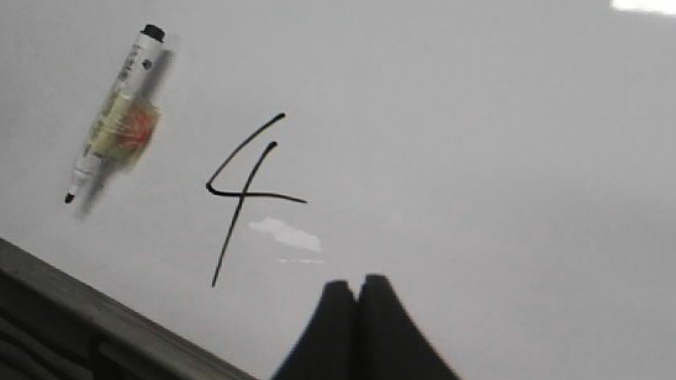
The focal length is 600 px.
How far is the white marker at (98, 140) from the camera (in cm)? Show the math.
True span ≈ 13.2 cm
Endpoints: (66, 202), (157, 28)
Span in the image = √((157 − 66)² + (202 − 28)²) = 196 px
Distance from the camera = focal length × true span / span in the image = 600 × 13.2 / 196 = 40.4 cm
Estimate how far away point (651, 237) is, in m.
0.264
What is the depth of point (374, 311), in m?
0.098
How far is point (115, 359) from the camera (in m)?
0.523
